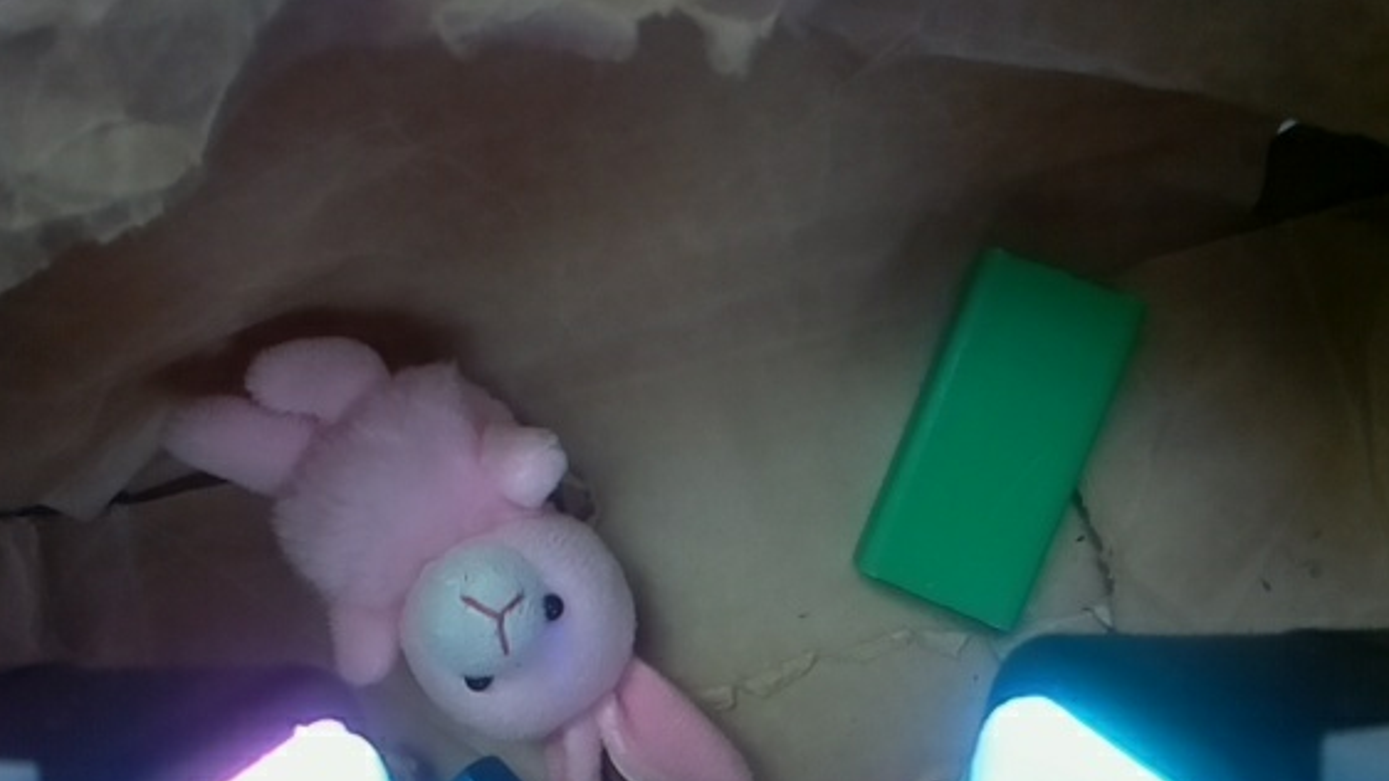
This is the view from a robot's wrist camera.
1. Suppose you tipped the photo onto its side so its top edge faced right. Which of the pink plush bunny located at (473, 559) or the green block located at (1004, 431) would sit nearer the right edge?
the green block
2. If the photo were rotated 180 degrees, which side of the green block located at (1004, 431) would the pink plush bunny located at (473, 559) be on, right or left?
right
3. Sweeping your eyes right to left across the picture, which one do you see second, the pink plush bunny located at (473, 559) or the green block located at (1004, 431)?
the pink plush bunny
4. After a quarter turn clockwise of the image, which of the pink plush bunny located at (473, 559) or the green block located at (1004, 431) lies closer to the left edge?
the pink plush bunny
